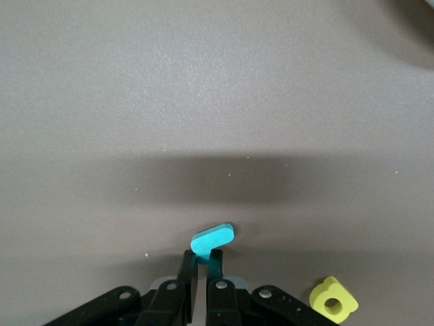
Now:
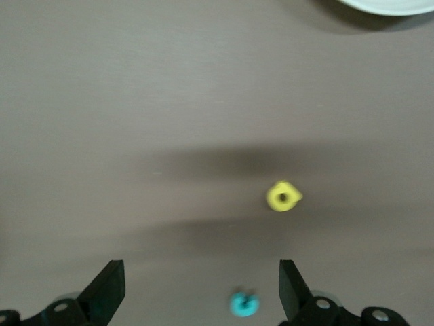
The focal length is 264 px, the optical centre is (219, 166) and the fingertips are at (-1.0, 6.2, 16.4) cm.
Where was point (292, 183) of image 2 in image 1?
[344, 285]
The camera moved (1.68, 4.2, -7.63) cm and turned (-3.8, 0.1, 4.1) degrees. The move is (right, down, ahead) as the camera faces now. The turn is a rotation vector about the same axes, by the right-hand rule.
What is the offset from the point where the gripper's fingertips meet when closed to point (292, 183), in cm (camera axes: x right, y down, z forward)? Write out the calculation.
Match in image 1: (344, 285)
Lens distortion: small
With the camera's turn undone = (344, 285) rotated by (3.8, -0.1, -4.1) degrees = (348, 256)
Shift in y = 256 - 183 = 73 px
Pixels from centre = 256 - 166 = 90 px
Depth = (focal length * move down - pixels from centre * move ahead) / shift = (264 * 4.2 - 90 * (-7.63)) / 73 = (1108.8 - (-686.7)) / 73 = 1795.5 / 73 = 24.6 cm
Right of the camera = (x - centre x) * depth / focal length = (292 - 219) * 24.6 / 264 = 6.8 cm
Down from the camera = (y - centre y) * depth / focal length = (183 - 166) * 24.6 / 264 = 1.6 cm
From the fingertips = (right, down, depth) - fingertips = (6.8, 1.6, 24.6) - (-1.0, 6.2, 16.4) = (7.8, -4.6, 8.2) cm
Between the fingers? no
